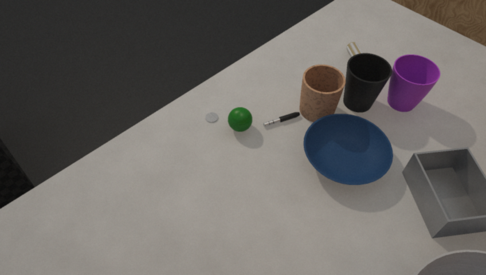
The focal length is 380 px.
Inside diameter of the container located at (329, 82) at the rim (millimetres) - 60 millimetres
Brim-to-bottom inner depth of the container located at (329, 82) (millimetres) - 70 millimetres
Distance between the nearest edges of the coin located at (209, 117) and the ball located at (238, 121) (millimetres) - 25 millimetres
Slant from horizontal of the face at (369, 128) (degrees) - 56 degrees
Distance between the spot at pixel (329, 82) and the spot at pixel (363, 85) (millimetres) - 62 millimetres
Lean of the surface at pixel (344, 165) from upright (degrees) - 90 degrees
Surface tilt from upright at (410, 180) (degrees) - 0 degrees
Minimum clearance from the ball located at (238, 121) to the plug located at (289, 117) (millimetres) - 20 millimetres
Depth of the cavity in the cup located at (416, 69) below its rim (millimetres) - 70 millimetres
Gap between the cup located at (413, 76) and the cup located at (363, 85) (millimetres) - 6 millimetres
